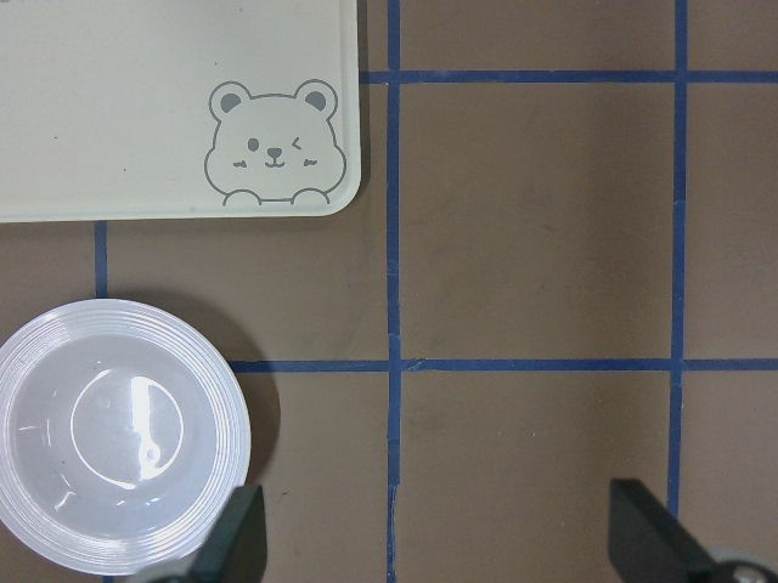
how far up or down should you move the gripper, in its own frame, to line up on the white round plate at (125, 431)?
down by 0.089 m
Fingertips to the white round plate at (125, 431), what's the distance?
roughly 0.398 m
